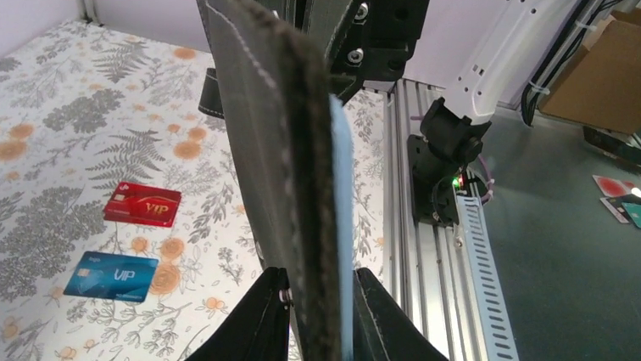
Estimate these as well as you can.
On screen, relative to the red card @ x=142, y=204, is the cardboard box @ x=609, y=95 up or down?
up

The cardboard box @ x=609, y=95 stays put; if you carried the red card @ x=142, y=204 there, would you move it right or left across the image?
right

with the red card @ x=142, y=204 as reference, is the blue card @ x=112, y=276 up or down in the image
down

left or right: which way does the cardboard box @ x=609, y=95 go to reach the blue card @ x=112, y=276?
left

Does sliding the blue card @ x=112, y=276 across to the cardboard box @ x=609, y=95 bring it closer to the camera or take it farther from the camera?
farther

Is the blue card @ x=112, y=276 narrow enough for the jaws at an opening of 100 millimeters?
yep

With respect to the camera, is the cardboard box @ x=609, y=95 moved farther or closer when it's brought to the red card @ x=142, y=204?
closer

